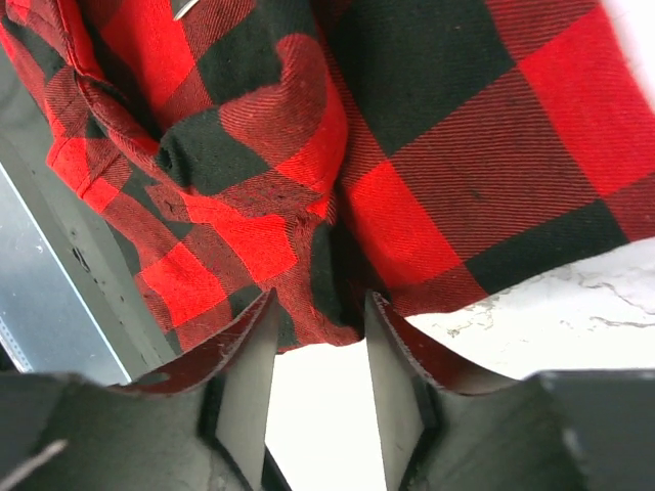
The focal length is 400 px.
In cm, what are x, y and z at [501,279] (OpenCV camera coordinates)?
(5.3, 1.0, 12.1)

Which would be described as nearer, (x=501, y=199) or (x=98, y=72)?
(x=501, y=199)

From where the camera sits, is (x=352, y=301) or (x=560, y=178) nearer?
(x=560, y=178)

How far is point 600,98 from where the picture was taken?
92 millimetres

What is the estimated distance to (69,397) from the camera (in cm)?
3.4

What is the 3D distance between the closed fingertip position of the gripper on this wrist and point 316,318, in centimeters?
1.2

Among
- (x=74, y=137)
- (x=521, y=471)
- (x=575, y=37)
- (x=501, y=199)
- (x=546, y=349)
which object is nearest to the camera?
(x=521, y=471)

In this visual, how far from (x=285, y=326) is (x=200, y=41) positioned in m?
0.116

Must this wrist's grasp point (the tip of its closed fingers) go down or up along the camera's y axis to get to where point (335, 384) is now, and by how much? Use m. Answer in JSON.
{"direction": "down", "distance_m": 0.054}

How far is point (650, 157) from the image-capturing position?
0.094 metres

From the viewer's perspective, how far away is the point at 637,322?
0.399 feet

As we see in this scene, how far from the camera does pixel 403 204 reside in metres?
0.123

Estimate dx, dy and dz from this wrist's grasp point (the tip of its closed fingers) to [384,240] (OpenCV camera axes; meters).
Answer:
(0.022, -0.023, -0.014)

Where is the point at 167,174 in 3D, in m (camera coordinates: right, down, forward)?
(-0.053, -0.024, 0.133)

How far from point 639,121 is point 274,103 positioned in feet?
0.282

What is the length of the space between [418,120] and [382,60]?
1.8 centimetres

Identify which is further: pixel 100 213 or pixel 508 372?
pixel 100 213

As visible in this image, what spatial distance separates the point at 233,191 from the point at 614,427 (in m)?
0.119

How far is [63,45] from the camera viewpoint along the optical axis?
147mm

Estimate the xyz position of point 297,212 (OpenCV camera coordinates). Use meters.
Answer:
(-0.010, -0.012, 0.141)

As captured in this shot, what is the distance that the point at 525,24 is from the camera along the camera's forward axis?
9.2 cm

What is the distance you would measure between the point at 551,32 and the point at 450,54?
0.022 metres

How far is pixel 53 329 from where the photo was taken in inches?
18.30

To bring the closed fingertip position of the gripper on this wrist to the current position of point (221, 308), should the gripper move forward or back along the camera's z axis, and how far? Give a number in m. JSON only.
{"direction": "forward", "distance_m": 0.047}

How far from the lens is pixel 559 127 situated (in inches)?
3.83

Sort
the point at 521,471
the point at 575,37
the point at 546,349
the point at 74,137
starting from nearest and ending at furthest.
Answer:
the point at 521,471 < the point at 575,37 < the point at 546,349 < the point at 74,137

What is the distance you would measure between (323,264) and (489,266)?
0.186 ft
